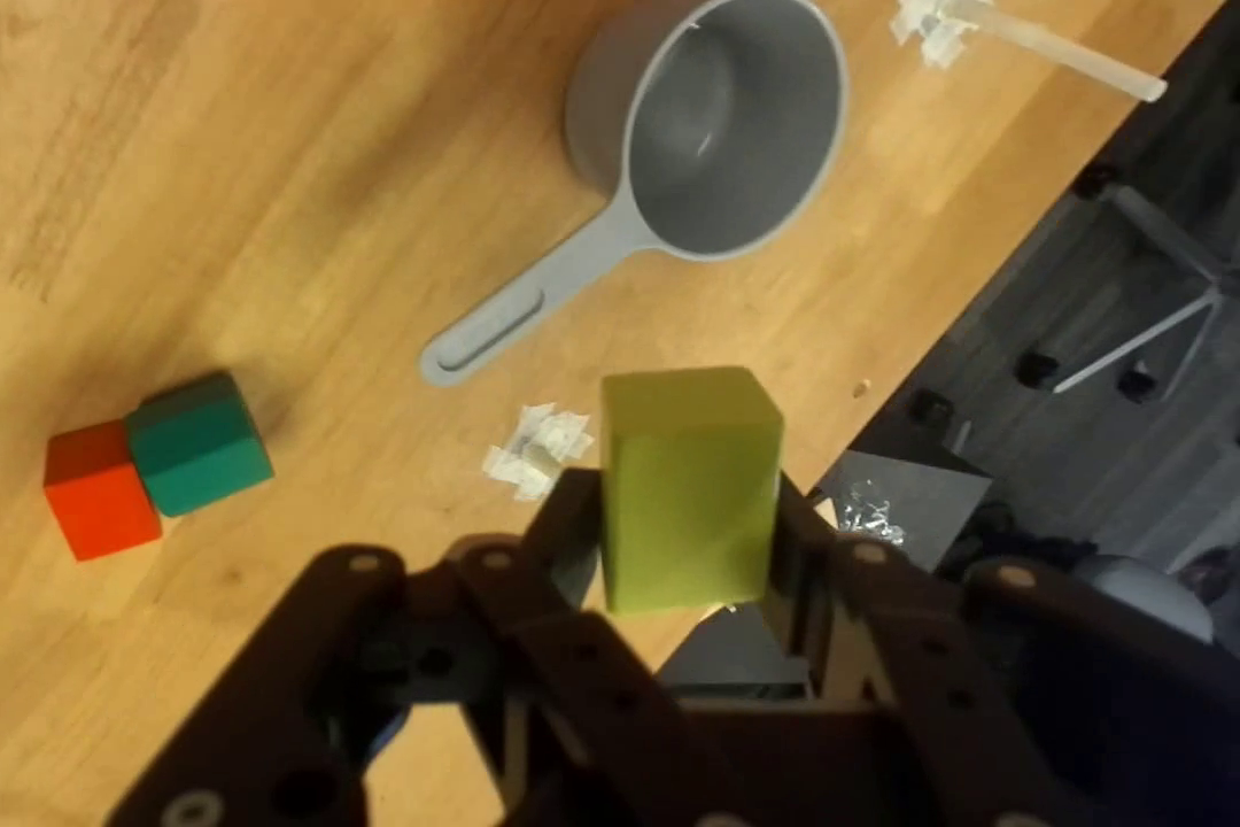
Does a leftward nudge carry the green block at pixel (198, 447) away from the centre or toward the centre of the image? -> Away from the centre
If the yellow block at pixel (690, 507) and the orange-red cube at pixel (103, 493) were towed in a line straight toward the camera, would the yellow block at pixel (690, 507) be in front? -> Yes
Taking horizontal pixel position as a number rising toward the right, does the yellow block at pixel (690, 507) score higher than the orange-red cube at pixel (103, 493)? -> Yes
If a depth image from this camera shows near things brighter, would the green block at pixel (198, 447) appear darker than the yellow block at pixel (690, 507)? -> Yes
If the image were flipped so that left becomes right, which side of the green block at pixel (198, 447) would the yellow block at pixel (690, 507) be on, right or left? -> Left
